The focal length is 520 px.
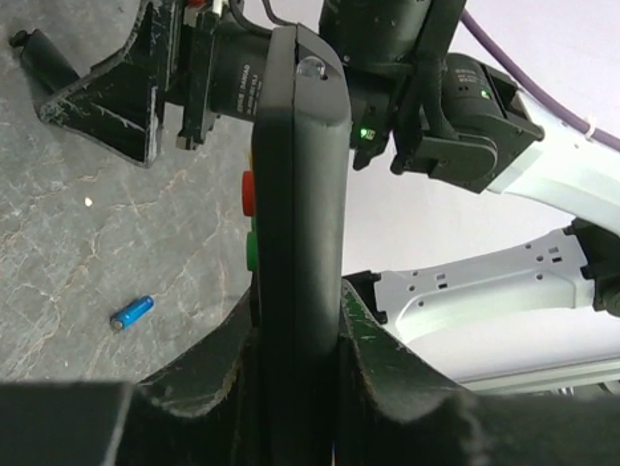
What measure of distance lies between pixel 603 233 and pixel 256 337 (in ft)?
1.47

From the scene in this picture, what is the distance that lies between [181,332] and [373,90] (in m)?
0.26

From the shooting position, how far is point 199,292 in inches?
18.90

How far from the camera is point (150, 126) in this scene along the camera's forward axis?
0.30 meters

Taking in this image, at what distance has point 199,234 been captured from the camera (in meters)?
0.51

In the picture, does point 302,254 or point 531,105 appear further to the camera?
point 531,105

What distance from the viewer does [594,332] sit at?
799mm

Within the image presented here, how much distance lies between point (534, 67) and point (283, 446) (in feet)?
2.53

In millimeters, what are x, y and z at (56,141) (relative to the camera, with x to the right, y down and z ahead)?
(-163, -59, 331)

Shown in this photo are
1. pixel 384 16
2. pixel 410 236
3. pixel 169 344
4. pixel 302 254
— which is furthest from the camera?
pixel 410 236

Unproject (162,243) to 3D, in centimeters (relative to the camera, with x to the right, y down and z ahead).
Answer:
(-12.3, 0.9, 43.4)

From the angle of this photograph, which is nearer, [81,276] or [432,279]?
[81,276]

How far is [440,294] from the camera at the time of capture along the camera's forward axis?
0.49 meters

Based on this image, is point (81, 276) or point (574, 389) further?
point (574, 389)

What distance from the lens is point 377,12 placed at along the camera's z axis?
0.26 metres

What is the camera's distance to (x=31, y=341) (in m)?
0.28

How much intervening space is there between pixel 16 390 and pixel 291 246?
4.8cm

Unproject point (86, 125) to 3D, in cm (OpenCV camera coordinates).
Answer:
(-13.5, -6.5, 31.3)

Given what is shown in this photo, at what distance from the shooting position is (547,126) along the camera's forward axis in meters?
0.33

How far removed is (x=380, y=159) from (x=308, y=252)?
0.74 metres

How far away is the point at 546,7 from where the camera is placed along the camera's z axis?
719 millimetres

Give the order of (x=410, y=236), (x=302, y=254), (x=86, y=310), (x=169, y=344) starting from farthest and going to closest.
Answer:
(x=410, y=236)
(x=169, y=344)
(x=86, y=310)
(x=302, y=254)

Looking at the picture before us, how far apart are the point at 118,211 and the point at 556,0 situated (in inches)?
26.11
